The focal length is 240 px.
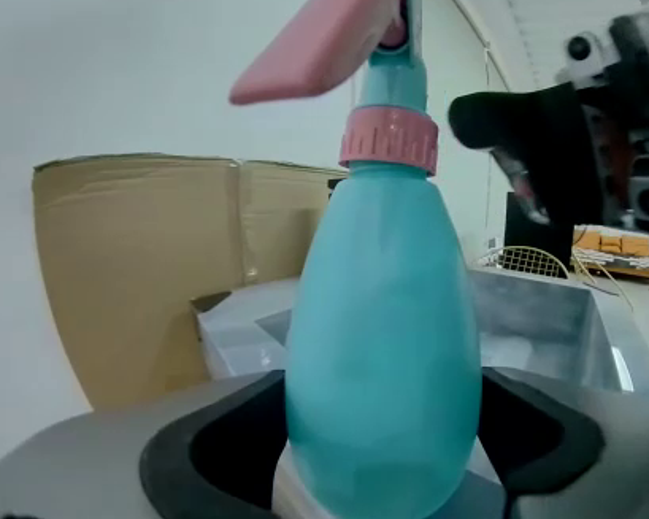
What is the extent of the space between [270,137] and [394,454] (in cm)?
47.8

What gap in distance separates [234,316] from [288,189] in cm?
24.5

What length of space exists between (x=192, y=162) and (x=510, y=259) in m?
1.494

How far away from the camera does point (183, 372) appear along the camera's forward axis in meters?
0.356

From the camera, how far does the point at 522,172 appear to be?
0.296ft

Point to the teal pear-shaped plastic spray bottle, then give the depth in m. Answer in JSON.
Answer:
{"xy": [381, 326], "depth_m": 0.067}

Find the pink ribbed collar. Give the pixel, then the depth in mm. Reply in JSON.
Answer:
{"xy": [387, 138], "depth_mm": 69}

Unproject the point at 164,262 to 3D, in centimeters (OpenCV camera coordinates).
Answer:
(-23.3, 0.6, 33.2)

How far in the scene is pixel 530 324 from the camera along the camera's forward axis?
1.135 feet

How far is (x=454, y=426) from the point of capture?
67 mm

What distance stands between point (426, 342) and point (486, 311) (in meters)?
0.476

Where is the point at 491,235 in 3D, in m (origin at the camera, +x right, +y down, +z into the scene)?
(1.641, -0.236, 1.996)

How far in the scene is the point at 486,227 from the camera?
1815 mm

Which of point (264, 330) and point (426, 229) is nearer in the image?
point (426, 229)

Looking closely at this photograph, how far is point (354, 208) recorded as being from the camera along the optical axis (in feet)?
0.248

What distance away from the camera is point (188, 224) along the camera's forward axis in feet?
1.136

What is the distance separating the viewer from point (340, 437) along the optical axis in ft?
0.238

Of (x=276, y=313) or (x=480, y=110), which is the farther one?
(x=276, y=313)
